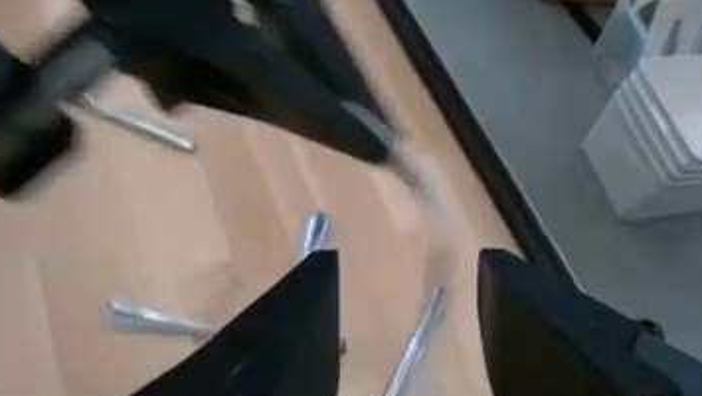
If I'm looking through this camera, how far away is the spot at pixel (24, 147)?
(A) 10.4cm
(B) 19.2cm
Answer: (B)
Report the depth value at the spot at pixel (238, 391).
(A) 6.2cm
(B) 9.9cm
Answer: (A)
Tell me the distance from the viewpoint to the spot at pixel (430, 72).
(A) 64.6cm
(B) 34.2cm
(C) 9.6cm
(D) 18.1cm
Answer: (A)
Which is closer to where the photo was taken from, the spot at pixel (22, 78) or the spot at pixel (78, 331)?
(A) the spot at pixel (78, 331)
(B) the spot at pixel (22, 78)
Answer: (B)
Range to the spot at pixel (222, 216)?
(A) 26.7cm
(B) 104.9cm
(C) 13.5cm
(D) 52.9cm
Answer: (D)
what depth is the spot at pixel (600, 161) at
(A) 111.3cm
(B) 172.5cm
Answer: (B)
